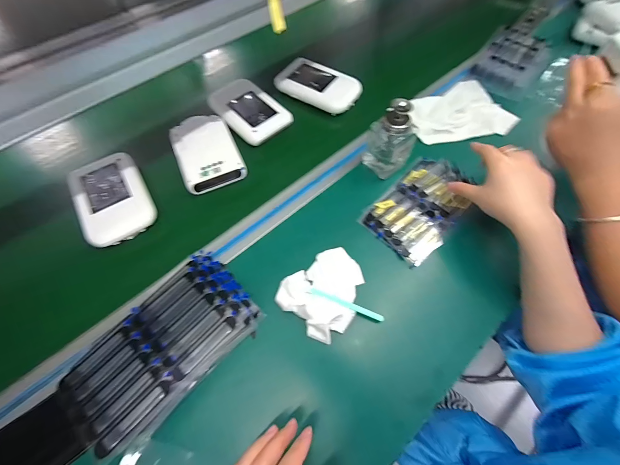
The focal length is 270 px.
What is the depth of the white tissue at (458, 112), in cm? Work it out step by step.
Edges: (414, 132), (519, 118)
Real span ≈ 20.1 cm
Apparent span = sqrt((519 - 414)^2 + (132 - 118)^2) = 106 px
Depth = focal length * real span / apparent span = 270 * 20.1 / 106 = 51.2 cm
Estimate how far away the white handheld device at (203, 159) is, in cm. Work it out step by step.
Edges: (193, 116), (219, 188)
Real span ≈ 13.1 cm
Apparent span = sqrt((219 - 193)^2 + (188 - 116)^2) = 77 px
Depth = focal length * real span / apparent span = 270 * 13.1 / 77 = 45.9 cm
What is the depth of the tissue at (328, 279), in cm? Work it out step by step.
Edges: (282, 310), (344, 249)
Real span ≈ 11.1 cm
Apparent span = sqrt((344 - 282)^2 + (310 - 249)^2) = 87 px
Depth = focal length * real span / apparent span = 270 * 11.1 / 87 = 34.4 cm
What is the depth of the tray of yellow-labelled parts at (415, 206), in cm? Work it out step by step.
Edges: (459, 170), (385, 244)
Real span ≈ 15.8 cm
Apparent span = sqrt((459 - 385)^2 + (244 - 170)^2) = 105 px
Depth = focal length * real span / apparent span = 270 * 15.8 / 105 = 40.6 cm
